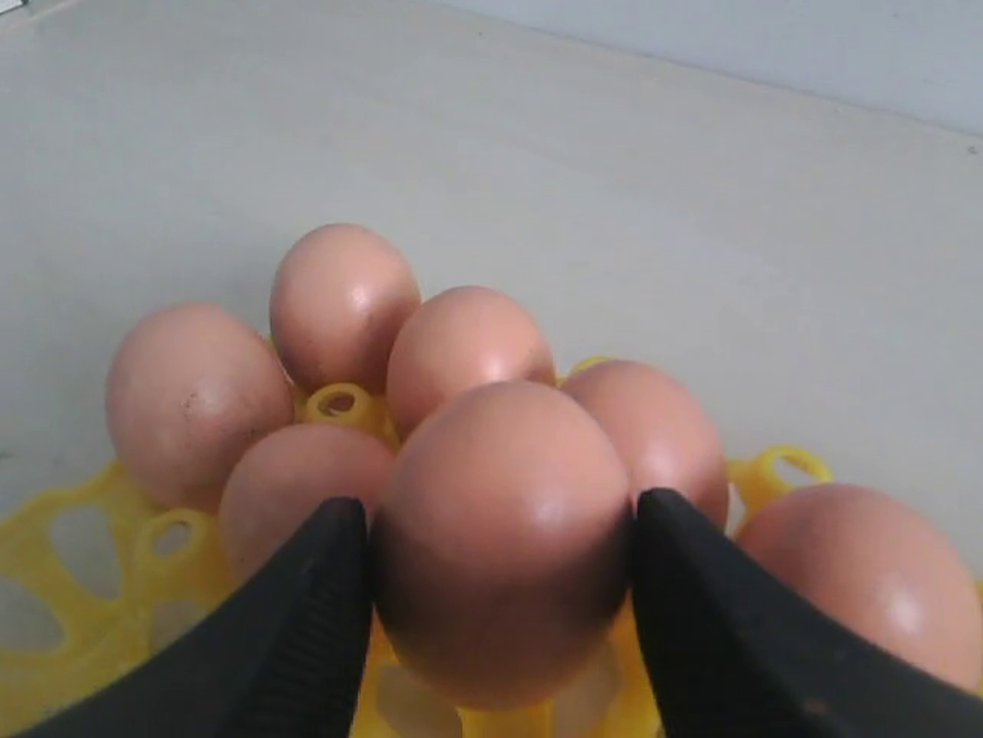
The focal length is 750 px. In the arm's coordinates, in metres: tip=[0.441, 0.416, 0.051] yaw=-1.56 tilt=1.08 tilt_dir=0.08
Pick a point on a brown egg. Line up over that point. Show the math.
Brown egg: pixel (506, 446)
Going straight down, the gripper lands at: (498, 551)
Error right in the picture ≈ 0.004 m
Error up in the picture ≈ 0.005 m
Picture right, in the arm's axes = (cos(yaw), sin(yaw)) = (cos(-1.56), sin(-1.56)) = (0.011, -1.000)
Picture up, in the arm's axes = (-sin(yaw), cos(yaw)) = (1.000, 0.011)
Move = error right × picture right + error up × picture up = 0.004 × (0.011, -1.000) + 0.005 × (1.000, 0.011) = (0.005, -0.004) m
New position = tip + move = (0.441, 0.416) + (0.005, -0.004) = (0.446, 0.412) m
Length of the move = √(0.005² + (-0.004)²) = 0.006 m
Lined up before the move (within 0.02 m)? 0.006 < 0.02, so yes
